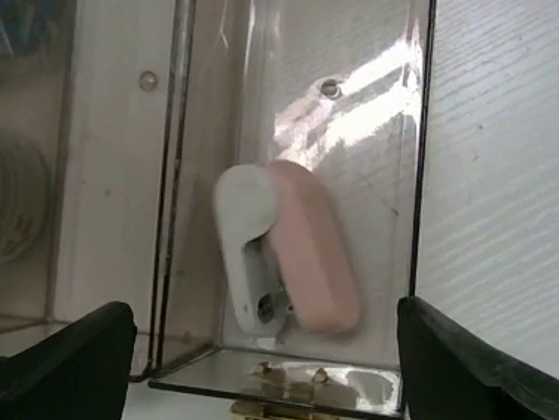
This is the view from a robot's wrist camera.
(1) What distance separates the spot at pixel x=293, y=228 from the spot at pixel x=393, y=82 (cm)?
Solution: roughly 7.5 cm
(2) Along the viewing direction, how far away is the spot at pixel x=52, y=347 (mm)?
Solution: Approximately 108 mm.
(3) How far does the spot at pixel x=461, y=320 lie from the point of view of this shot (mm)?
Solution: About 223 mm from the camera.
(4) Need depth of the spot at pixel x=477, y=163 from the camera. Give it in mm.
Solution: Maybe 227 mm.
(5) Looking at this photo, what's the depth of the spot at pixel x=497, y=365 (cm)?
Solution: That's 9.6 cm.
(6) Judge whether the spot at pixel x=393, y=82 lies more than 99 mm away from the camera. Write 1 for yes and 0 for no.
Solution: 1
